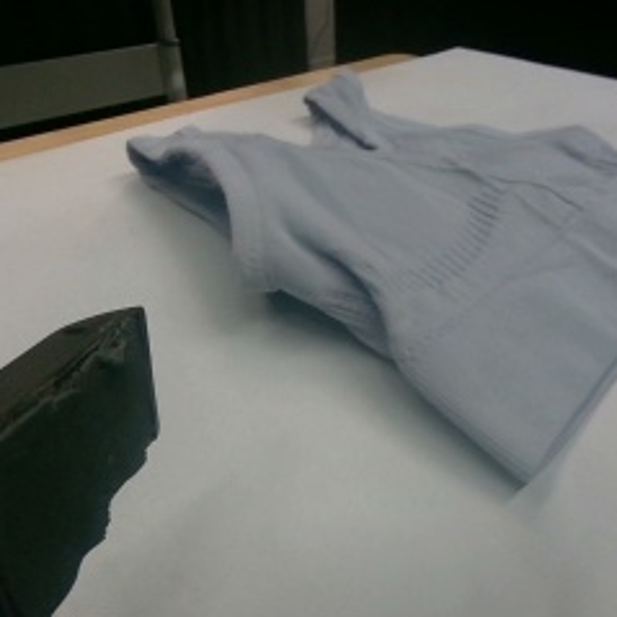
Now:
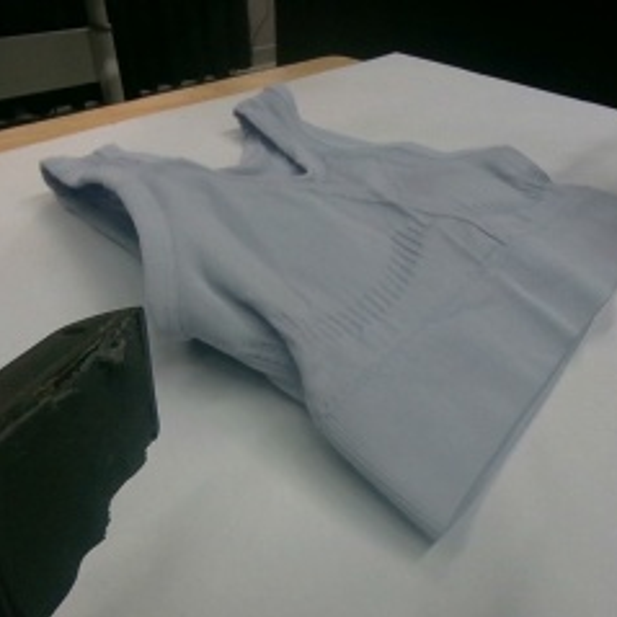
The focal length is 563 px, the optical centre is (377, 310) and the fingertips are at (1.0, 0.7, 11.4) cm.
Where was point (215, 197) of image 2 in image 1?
[295, 163]
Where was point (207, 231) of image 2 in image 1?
[290, 191]
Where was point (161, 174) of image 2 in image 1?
[243, 143]
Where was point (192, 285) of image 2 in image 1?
[277, 237]
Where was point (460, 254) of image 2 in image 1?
[538, 218]
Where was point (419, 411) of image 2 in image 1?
[503, 362]
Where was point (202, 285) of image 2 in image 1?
[287, 238]
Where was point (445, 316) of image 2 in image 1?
[524, 276]
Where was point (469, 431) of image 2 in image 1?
[554, 384]
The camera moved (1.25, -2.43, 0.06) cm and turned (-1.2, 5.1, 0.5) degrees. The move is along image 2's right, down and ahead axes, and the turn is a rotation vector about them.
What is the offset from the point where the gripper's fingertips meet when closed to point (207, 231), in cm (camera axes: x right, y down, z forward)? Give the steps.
Match in image 1: (290, 191)
Lens distortion: small
Without the rotation = (290, 191) rotated by (1.2, -5.1, -0.5) degrees = (236, 177)
Parallax in y = 177 - 231 = -54 px
Pixels from centre = 177 - 310 = -133 px
Depth = (focal length * move down - pixels from centre * move ahead) / parallax = (563 * (-2.43) - (-133) * 0.06) / (-54) = (-1368.09 - (-7.98)) / (-54) = -1360.11 / (-54) = 25.2 cm
Right of the camera = (x - centre x) * depth / focal length = (207 - 377) * 25.2 / 563 = -7.6 cm
Down from the camera = (y - centre y) * depth / focal length = (231 - 310) * 25.2 / 563 = -3.5 cm
From the fingertips = (right, down, depth) - fingertips = (-7.6, -3.5, 25.2) - (1.0, 0.7, 11.4) = (-8.6, -4.2, 13.8) cm
Between the fingers? no
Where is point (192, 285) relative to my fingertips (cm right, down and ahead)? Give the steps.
Match in image 1: (277, 237)
Lens distortion: small
Without the rotation = (277, 237) rotated by (1.2, -5.1, -0.5) degrees = (223, 224)
Parallax in y = 224 - 285 = -61 px
Pixels from centre = 224 - 310 = -86 px
Depth = (focal length * move down - pixels from centre * move ahead) / parallax = (563 * (-2.43) - (-86) * 0.06) / (-61) = (-1368.09 - (-5.16)) / (-61) = -1362.93 / (-61) = 22.3 cm
Right of the camera = (x - centre x) * depth / focal length = (192 - 377) * 22.3 / 563 = -7.3 cm
Down from the camera = (y - centre y) * depth / focal length = (285 - 310) * 22.3 / 563 = -1.0 cm
From the fingertips = (right, down, depth) - fingertips = (-7.3, -1.0, 22.3) - (1.0, 0.7, 11.4) = (-8.3, -1.7, 10.9) cm
Between the fingers? no
